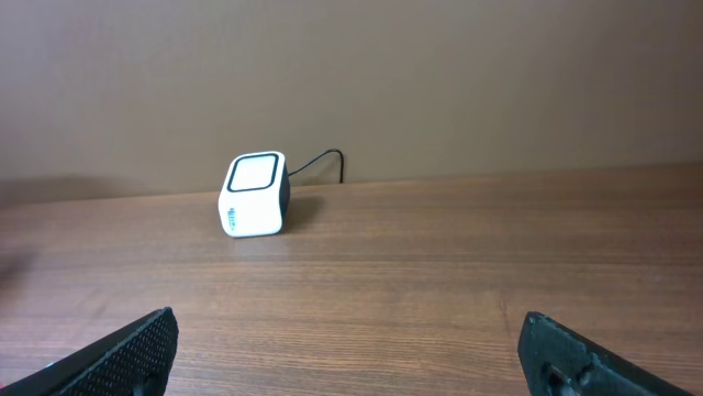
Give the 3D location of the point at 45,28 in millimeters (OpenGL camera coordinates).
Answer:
(-506, 282, -591)

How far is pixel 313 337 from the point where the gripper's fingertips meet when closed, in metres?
0.258

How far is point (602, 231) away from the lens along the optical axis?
16.35 inches

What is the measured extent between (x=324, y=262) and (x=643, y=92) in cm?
51.2

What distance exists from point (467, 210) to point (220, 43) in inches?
18.02

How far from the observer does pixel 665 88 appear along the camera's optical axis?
1.639 ft

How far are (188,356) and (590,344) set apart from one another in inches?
13.65

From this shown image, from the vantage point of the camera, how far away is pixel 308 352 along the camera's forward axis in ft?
1.039

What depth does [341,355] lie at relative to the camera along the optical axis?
31.0 centimetres

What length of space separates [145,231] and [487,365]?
535 mm

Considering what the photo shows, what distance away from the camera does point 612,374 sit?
63 mm

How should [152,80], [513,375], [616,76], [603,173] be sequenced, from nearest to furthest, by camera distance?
[513,375]
[616,76]
[603,173]
[152,80]

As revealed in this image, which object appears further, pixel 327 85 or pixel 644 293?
pixel 327 85

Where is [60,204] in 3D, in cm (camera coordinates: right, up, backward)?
(-61.0, -1.5, -74.9)

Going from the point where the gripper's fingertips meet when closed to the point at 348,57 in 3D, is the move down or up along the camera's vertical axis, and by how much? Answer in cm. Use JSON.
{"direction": "up", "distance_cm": 24.7}

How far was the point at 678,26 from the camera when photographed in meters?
0.464

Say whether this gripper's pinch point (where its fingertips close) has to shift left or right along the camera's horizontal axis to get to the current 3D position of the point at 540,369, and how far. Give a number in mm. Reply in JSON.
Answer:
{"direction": "right", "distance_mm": 46}

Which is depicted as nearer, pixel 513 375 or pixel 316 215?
pixel 513 375

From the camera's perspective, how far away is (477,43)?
50.7 centimetres

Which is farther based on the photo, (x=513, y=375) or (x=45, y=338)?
(x=45, y=338)

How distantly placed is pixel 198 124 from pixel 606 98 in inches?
25.92

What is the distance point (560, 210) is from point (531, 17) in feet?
0.871

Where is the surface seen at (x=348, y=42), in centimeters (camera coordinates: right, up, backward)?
(0.1, 23.1, -53.2)

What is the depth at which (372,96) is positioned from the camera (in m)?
0.565

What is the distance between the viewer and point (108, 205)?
27.75 inches

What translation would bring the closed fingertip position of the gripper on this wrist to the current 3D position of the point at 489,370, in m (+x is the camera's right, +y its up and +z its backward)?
(0.111, -0.101, -0.183)

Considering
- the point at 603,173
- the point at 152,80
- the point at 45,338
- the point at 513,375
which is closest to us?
the point at 513,375
